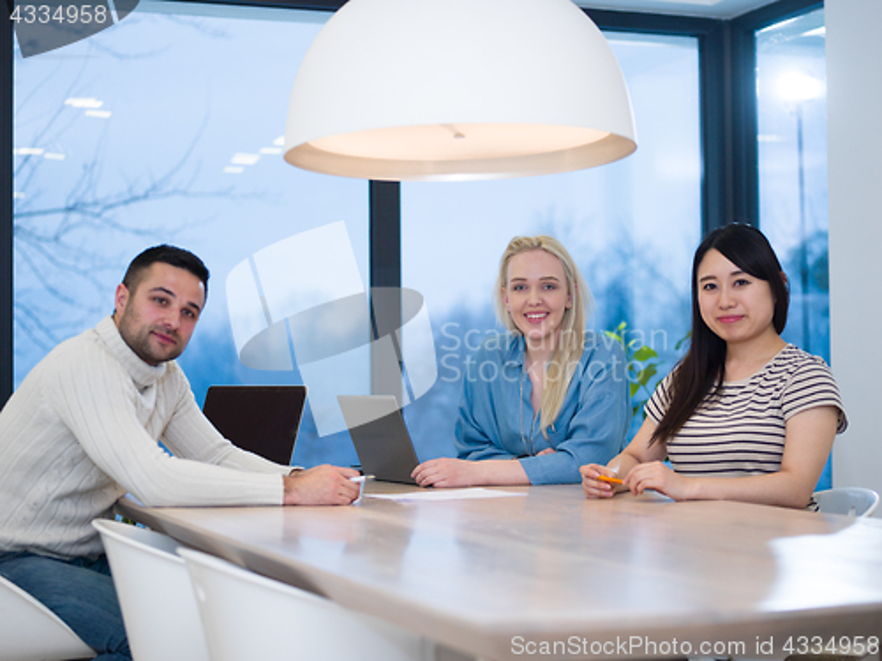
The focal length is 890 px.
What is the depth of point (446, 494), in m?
2.186
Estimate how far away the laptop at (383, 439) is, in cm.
249.8
